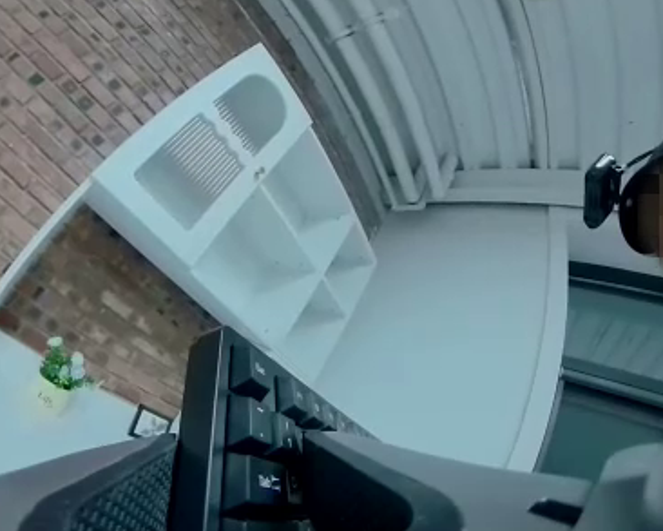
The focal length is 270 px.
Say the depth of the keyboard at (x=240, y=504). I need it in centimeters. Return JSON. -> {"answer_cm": 7.4}
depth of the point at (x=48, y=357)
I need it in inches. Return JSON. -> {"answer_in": 15.5}
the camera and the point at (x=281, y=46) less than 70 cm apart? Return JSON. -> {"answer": false}
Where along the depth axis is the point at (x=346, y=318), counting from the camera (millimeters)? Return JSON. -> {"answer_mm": 1189}
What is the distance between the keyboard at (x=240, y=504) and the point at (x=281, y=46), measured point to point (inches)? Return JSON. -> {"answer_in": 65.7}
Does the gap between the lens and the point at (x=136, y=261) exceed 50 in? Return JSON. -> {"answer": false}
